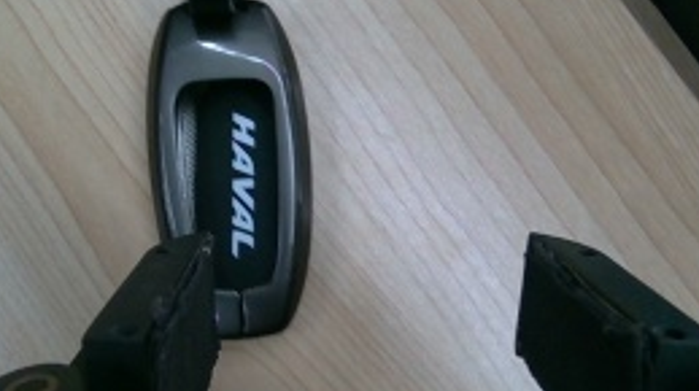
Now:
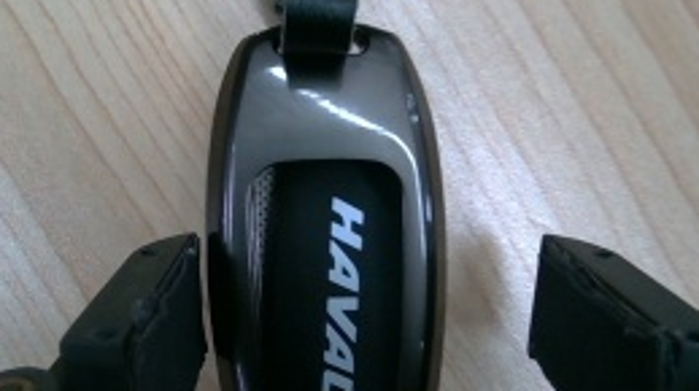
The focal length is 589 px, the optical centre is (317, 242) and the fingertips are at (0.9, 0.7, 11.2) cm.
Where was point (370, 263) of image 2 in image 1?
[260, 155]
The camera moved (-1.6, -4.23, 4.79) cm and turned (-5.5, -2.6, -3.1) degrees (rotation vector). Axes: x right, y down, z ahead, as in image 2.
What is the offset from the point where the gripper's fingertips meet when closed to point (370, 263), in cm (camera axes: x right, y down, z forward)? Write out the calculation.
In image 1: (260, 155)
Lens distortion: small
Without the rotation = (260, 155) rotated by (5.5, 2.6, 3.1) degrees = (292, 94)
Shift in y = 94 - 263 = -169 px
Pixels from centre = 94 - 242 = -148 px
Depth = (focal length × move down - pixels from centre × move ahead) / shift = (589 × (-4.23) - (-148) × 4.79) / (-169) = (-2491.47 - (-708.92)) / (-169) = -1782.55 / (-169) = 10.5 cm
Right of the camera = (x - centre x) × depth / focal length = (370 - 317) × 10.5 / 589 = 0.9 cm
Down from the camera = (y - centre y) × depth / focal length = (263 - 242) × 10.5 / 589 = 0.4 cm
From the fingertips = (right, down, depth) - fingertips = (0.9, 0.4, 10.5) - (0.9, 0.7, 11.2) = (0.0, -0.3, -0.7) cm
Is that point where the fingertips would close? yes
